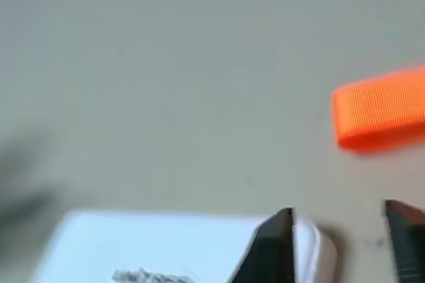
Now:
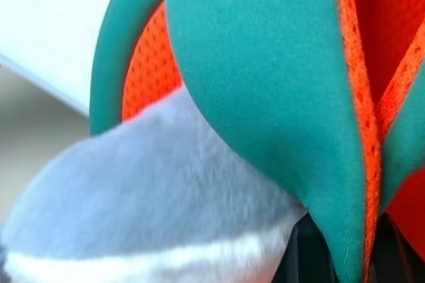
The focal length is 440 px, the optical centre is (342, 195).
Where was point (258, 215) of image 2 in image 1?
out of view
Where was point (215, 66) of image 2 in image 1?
out of view
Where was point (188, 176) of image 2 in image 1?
out of view
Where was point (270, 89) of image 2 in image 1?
out of view
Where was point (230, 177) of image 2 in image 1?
out of view
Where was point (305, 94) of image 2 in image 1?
out of view
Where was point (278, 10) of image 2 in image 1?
out of view
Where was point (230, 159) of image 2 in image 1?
out of view
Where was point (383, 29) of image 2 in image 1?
out of view
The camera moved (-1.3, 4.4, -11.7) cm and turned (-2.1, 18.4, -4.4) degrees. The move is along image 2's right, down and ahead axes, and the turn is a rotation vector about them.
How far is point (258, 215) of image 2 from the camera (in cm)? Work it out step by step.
Match in image 1: out of view, so can't triangulate
Depth by eye ≈ 12.4 cm
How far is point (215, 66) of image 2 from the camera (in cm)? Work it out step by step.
Match in image 1: out of view, so can't triangulate
Depth by eye ≈ 9.0 cm
